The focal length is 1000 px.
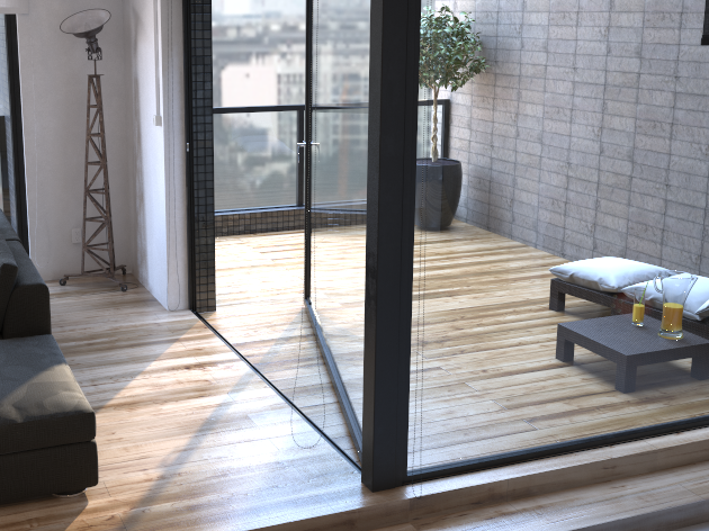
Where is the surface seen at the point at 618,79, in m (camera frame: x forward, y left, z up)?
(3.99, -1.04, 0.73)

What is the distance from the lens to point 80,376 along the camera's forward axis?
5.00 m

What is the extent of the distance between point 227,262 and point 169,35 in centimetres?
217

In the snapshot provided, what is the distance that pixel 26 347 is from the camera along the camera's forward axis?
4.31 meters

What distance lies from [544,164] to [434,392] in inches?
38.7

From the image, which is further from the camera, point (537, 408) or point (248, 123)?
point (248, 123)

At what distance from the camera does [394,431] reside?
387 cm

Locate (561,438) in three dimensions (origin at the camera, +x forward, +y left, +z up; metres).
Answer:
(4.30, -0.86, -0.72)

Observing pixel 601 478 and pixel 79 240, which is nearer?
pixel 601 478

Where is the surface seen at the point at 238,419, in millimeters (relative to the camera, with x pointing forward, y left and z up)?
(4537, 531, -698)

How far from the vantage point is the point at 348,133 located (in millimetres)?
4449

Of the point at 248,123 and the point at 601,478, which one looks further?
the point at 248,123

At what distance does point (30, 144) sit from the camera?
254 inches

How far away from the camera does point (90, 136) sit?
641 cm

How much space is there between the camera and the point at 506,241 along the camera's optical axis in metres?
3.94

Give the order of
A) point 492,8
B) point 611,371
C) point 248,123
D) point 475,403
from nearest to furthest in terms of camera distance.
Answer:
point 492,8 → point 475,403 → point 611,371 → point 248,123

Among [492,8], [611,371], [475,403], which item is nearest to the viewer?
[492,8]

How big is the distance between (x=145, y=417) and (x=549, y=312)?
1.85 m

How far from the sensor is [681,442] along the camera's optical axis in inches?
175

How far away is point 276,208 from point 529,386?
4671 millimetres

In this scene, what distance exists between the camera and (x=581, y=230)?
4.09m

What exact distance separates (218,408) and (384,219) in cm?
150

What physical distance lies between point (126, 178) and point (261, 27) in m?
37.4
